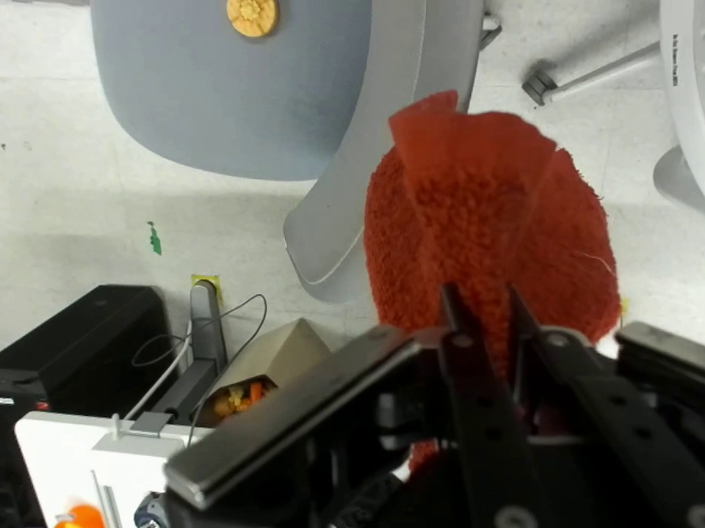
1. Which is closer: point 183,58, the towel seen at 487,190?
the towel seen at 487,190
